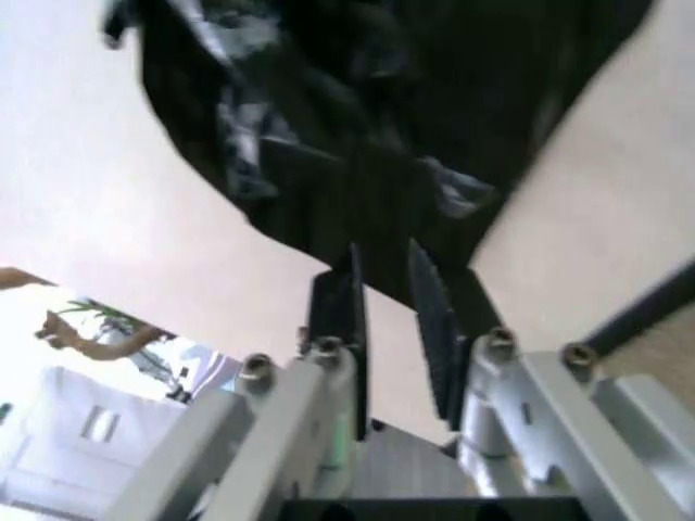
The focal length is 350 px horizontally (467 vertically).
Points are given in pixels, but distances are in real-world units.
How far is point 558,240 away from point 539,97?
19.4 cm

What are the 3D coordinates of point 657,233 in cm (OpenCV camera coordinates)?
(39.4, -2.5, 43.0)

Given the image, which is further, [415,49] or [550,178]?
[550,178]

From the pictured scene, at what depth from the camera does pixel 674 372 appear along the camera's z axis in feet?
1.533

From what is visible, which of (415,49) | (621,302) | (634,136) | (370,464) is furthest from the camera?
(370,464)

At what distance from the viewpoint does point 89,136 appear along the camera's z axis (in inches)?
17.06

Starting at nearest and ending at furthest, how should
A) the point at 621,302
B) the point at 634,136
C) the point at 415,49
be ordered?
the point at 415,49, the point at 634,136, the point at 621,302

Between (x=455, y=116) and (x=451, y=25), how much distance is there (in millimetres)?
62

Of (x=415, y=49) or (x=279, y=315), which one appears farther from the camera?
(x=279, y=315)

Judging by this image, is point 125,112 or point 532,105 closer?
point 532,105

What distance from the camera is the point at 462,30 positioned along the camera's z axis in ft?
0.957

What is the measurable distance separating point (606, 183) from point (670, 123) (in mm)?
68

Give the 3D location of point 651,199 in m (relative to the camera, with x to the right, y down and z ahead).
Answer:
(0.363, -0.054, 0.404)

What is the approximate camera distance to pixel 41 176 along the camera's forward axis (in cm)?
47.5

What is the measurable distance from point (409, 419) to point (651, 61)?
0.601 m

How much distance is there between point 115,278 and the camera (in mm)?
589

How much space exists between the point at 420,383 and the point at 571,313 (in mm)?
270

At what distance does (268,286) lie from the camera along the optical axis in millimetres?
562

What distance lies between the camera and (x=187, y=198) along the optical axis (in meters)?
0.476

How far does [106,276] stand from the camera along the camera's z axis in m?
0.589

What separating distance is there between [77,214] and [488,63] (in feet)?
1.834

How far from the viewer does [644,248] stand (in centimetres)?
44.4

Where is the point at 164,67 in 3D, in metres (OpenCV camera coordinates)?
(-0.150, -0.123, 0.295)
